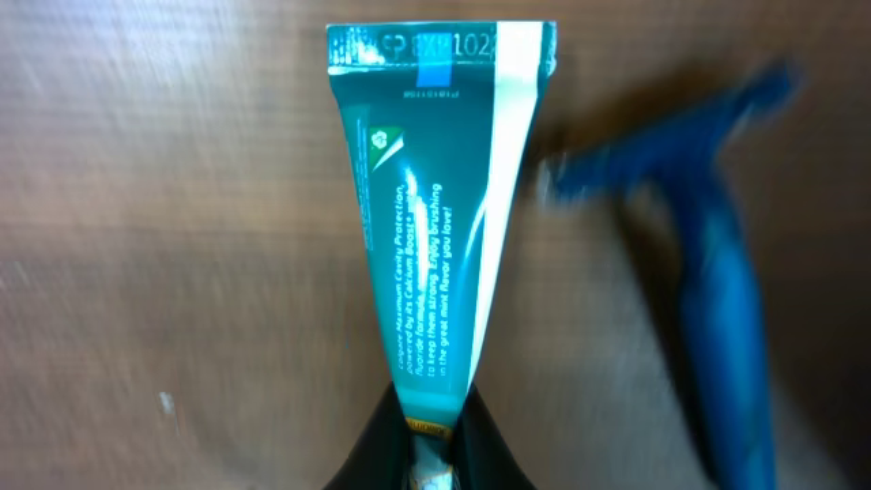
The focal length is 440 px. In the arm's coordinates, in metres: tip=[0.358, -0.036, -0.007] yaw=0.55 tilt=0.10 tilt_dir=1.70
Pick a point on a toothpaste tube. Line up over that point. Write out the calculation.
Toothpaste tube: pixel (436, 204)
Where the gripper would land: (433, 402)
Offset right in the image ≈ 0.000 m
Offset up in the image ≈ 0.048 m
Image right, in the arm's axes = (cos(yaw), sin(yaw)) = (cos(0.55), sin(0.55)) = (0.853, 0.523)
Image up, in the arm's axes = (-sin(yaw), cos(yaw)) = (-0.523, 0.853)
Move = offset right * image right + offset up * image up = 0.000 * (0.853, 0.523) + 0.048 * (-0.523, 0.853) = (-0.025, 0.041) m
New position = tip + move = (0.358, -0.036) + (-0.025, 0.041) = (0.333, 0.005) m
Length of the move = sqrt((-0.025)^2 + 0.041^2) = 0.048 m
Lined up before moving (within 0.02 m)? 0.048 >= 0.02, so no
